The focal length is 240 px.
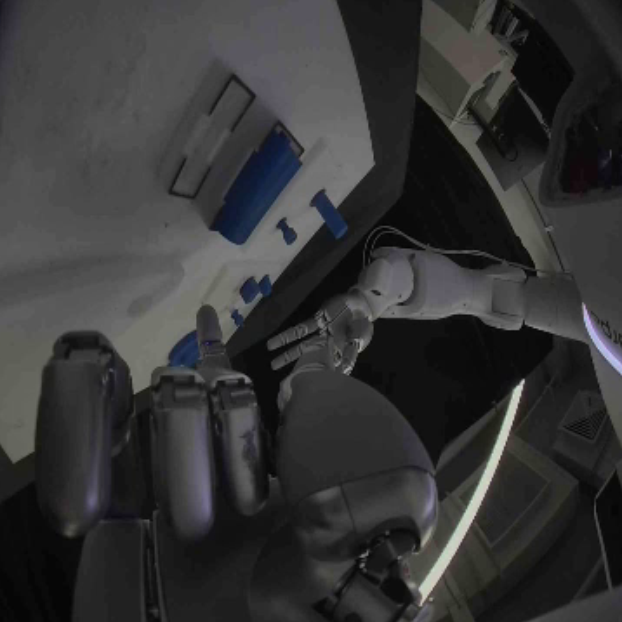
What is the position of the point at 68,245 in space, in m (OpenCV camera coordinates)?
(-0.115, -0.030, 0.073)

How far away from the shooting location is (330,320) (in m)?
0.380

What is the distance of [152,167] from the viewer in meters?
0.090

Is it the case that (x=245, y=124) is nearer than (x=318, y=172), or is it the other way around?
(x=245, y=124)

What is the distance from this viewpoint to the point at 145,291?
129mm

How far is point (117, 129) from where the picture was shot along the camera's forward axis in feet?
0.209

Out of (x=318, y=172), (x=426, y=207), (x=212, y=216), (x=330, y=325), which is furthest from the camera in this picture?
(x=426, y=207)

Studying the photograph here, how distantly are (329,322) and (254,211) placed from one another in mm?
261

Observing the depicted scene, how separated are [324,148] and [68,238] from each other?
190 millimetres

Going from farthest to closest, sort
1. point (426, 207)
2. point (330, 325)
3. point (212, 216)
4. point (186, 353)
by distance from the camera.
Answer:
1. point (426, 207)
2. point (330, 325)
3. point (186, 353)
4. point (212, 216)

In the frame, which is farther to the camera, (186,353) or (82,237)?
(186,353)

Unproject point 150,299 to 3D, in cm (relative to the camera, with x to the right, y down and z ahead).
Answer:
(-11.2, -0.9, 13.9)

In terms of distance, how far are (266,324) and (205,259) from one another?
42.8cm

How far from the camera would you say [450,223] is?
1.204 meters

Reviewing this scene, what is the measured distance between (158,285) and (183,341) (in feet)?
0.463

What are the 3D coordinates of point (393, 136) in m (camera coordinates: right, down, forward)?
(0.120, -0.195, 0.292)

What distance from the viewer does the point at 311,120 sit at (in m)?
0.156

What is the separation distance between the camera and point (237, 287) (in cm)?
27.2

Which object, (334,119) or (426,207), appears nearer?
(334,119)

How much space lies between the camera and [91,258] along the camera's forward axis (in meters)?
0.090

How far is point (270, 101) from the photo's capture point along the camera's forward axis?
0.117m

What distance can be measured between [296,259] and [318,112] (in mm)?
241

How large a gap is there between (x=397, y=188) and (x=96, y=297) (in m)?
0.622
